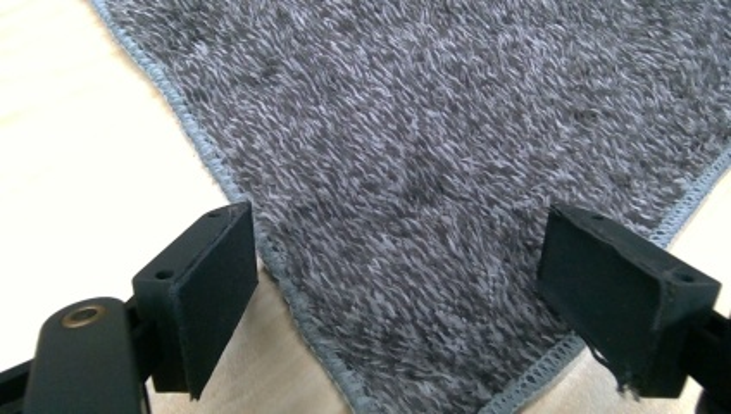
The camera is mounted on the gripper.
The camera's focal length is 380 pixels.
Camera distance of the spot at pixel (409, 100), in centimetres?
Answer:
Approx. 12.8 cm
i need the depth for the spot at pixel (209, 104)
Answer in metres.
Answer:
Approx. 0.128 m
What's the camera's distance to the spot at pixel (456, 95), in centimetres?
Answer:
Approx. 12.8 cm
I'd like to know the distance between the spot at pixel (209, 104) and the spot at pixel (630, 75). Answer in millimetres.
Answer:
Approx. 147 mm
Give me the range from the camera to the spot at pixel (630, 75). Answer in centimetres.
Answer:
Approx. 13.1 cm
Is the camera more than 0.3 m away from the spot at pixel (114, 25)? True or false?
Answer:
False
